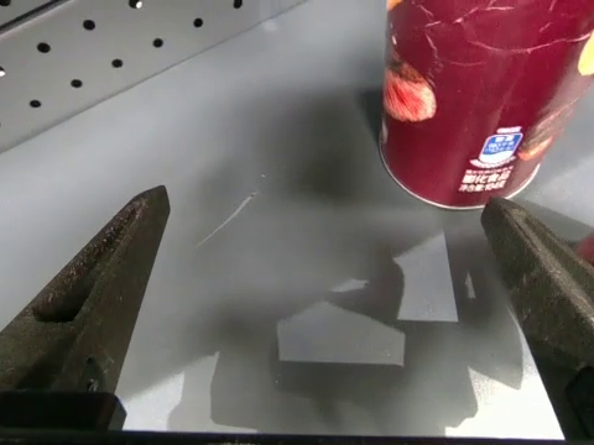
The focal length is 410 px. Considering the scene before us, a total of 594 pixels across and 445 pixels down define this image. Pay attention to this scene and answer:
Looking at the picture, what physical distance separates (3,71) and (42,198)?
0.213 ft

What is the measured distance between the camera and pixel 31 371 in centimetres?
6.8

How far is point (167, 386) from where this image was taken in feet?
0.511

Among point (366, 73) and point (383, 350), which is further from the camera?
point (366, 73)

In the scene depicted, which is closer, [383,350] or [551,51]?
[551,51]

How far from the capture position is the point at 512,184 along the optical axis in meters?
0.151

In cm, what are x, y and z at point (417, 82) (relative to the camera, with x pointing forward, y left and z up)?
(11.8, -3.5, 4.1)

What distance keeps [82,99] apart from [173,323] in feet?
0.481

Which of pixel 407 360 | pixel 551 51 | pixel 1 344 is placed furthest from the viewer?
pixel 407 360

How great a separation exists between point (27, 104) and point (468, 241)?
232 millimetres

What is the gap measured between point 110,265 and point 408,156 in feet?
0.352

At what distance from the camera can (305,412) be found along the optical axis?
0.145m

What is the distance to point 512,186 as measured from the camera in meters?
0.153

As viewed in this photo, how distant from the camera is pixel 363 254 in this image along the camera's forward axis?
0.548 ft

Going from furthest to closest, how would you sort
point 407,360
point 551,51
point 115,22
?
point 115,22, point 407,360, point 551,51

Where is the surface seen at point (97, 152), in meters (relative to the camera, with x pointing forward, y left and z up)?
(0.218, 0.108, 0.038)

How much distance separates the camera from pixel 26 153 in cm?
22.7

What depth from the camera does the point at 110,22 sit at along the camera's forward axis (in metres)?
0.203

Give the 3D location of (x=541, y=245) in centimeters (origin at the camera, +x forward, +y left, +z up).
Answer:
(10.4, -6.3, -0.6)

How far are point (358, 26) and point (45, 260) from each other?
20.8 cm

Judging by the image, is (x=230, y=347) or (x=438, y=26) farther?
(x=230, y=347)

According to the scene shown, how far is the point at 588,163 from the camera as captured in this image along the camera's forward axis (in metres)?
0.183

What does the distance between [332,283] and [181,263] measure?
0.220ft
